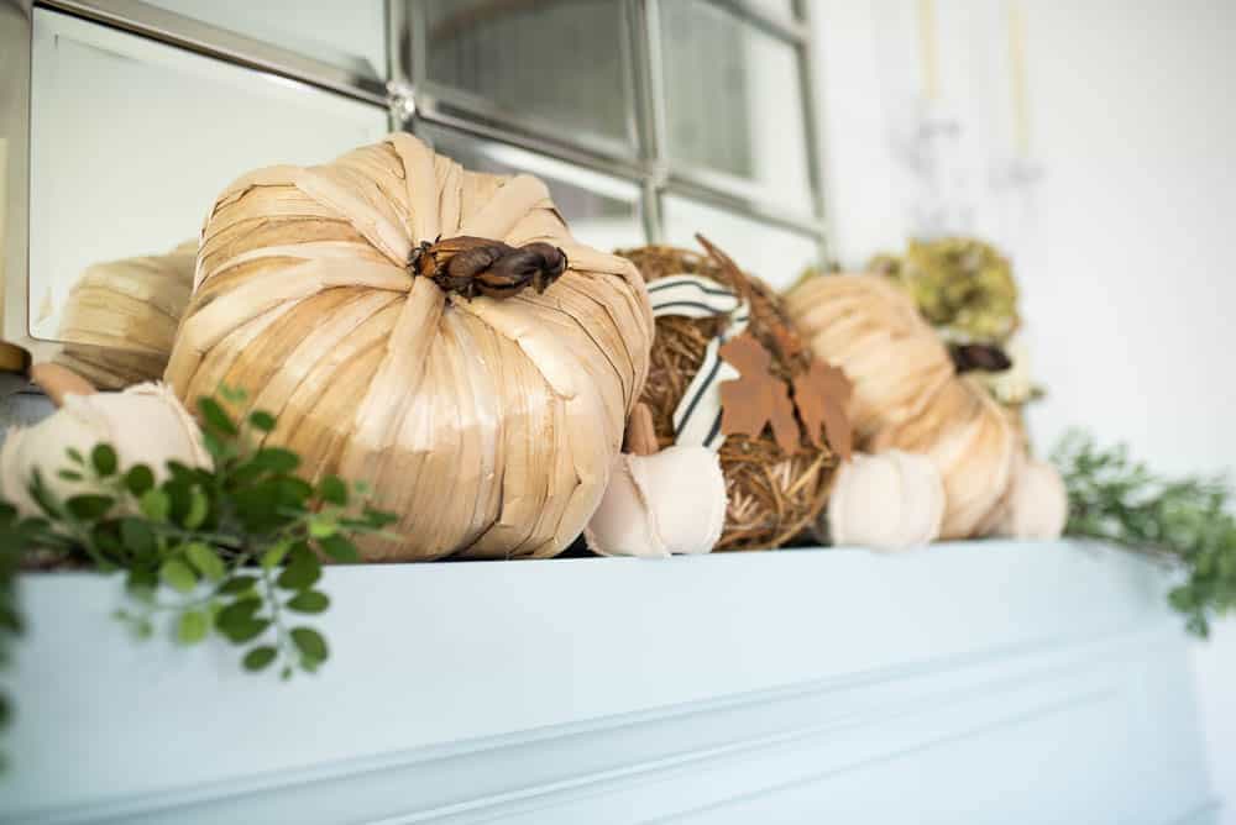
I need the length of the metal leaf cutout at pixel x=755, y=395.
7.8 centimeters
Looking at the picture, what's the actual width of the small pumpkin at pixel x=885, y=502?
8.1 centimeters
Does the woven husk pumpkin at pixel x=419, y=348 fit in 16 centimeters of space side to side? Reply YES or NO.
NO
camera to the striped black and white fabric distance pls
92.4 centimeters
